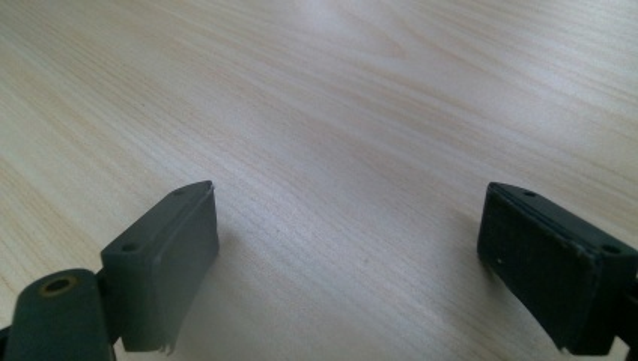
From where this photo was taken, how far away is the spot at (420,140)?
The z-distance from the camera to the spot at (420,140) is 12.4 cm.
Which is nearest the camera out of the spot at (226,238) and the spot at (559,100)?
In the depth comparison of the spot at (226,238) and the spot at (559,100), the closer one is the spot at (226,238).
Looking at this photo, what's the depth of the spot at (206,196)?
Measured from the camera, the spot at (206,196) is 8.5 cm away.
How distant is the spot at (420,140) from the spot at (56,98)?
The distance of the spot at (56,98) from the spot at (420,140) is about 15.2 cm.
